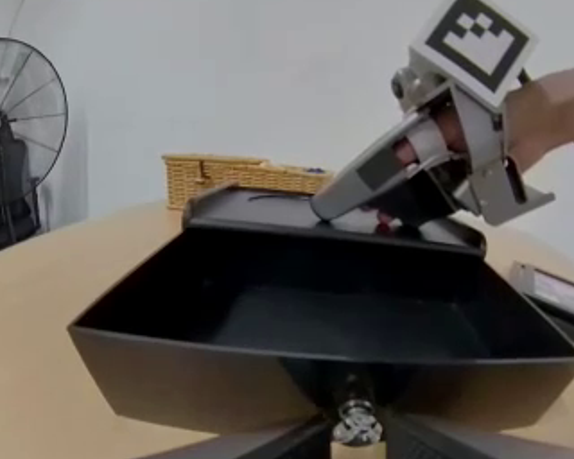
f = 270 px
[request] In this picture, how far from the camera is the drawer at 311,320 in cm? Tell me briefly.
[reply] 18.6 centimeters from the camera.
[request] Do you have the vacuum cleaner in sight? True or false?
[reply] False
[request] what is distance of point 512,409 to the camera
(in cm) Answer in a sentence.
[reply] It's 9.8 centimeters away.
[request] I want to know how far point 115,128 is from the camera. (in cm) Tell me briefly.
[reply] 129.6 centimeters.
